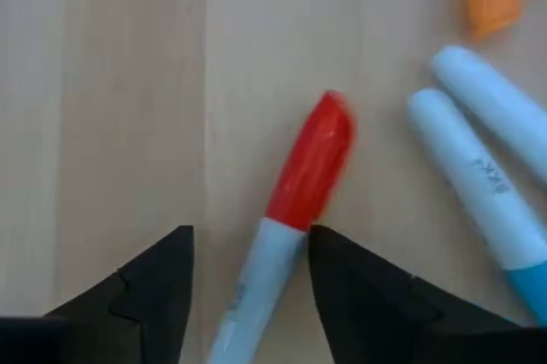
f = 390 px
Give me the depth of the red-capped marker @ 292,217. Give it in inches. 4.0
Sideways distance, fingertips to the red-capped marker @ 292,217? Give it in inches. right by 0.4
